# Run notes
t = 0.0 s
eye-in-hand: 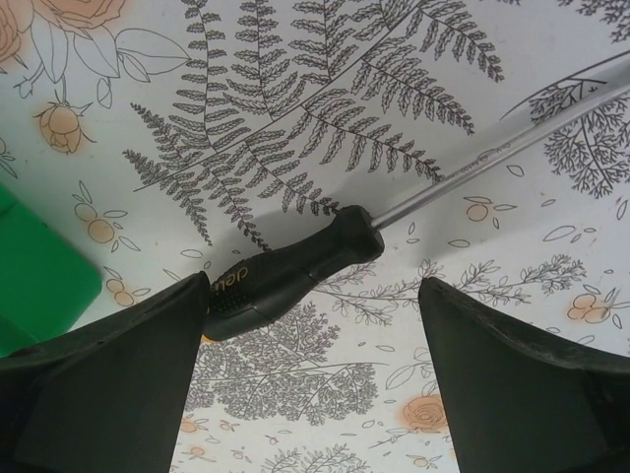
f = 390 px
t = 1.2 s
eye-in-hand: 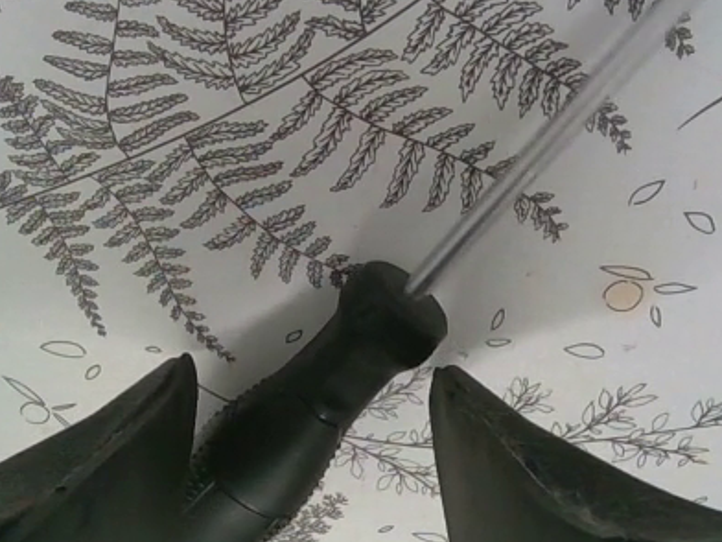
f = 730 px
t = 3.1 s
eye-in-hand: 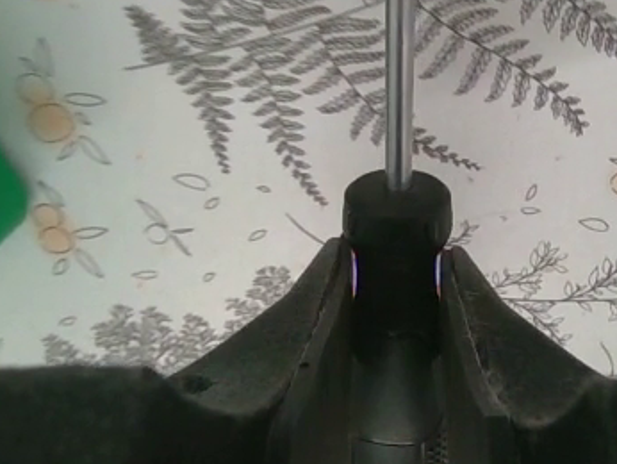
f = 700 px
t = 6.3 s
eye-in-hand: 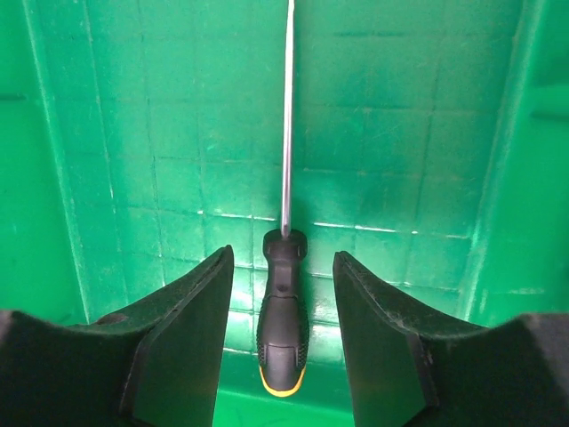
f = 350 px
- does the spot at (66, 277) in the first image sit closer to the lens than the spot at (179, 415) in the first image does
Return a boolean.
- false
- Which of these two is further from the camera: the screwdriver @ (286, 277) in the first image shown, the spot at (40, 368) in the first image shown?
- I'd go with the screwdriver @ (286, 277) in the first image shown.
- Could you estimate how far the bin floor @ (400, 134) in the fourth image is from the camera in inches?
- Somewhere near 5.8 in.
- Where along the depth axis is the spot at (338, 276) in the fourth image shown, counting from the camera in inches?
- Depth: 5.3 in.
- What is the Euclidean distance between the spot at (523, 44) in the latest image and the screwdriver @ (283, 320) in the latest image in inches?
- I'd say 5.8 in.
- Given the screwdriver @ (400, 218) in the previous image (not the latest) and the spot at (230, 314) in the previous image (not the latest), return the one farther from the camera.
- The spot at (230, 314) in the previous image (not the latest) is the farther one.
